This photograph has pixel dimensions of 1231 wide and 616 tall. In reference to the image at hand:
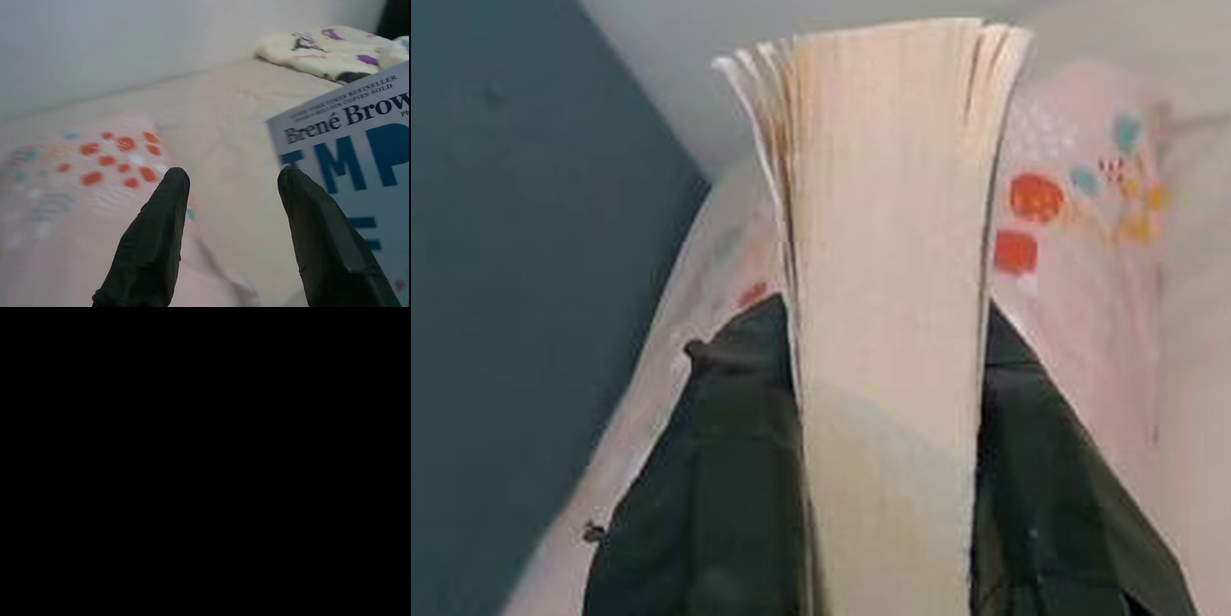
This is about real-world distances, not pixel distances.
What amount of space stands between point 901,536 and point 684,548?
0.061 feet

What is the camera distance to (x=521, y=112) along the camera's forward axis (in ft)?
3.042

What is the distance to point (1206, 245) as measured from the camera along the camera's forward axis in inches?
25.37

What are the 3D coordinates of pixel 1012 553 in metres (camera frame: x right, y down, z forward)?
(0.013, 0.016, 0.072)

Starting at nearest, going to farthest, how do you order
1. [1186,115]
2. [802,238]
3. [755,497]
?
[755,497]
[802,238]
[1186,115]

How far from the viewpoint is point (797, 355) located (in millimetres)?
90

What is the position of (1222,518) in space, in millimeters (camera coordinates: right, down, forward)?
(185, 96, 505)

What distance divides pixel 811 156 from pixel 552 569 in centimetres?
72.3

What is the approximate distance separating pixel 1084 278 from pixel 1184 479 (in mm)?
109

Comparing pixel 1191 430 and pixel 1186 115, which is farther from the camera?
pixel 1186 115

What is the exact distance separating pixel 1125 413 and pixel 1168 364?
0.362ft

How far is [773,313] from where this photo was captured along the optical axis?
0.347 feet

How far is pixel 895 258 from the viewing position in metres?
0.092

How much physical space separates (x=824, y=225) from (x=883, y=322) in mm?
11

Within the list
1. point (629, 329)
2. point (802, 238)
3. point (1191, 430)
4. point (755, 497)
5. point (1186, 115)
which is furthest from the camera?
point (629, 329)

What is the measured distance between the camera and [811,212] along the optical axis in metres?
0.095

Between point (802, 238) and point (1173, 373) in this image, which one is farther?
point (1173, 373)

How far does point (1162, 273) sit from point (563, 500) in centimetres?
48.3

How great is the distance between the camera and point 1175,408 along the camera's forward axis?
566mm

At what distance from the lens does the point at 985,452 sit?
0.274 feet

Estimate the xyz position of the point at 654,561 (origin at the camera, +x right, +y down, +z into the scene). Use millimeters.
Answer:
(-11, 16, 69)

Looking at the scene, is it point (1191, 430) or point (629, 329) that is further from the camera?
point (629, 329)

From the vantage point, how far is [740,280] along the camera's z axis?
61.2 cm
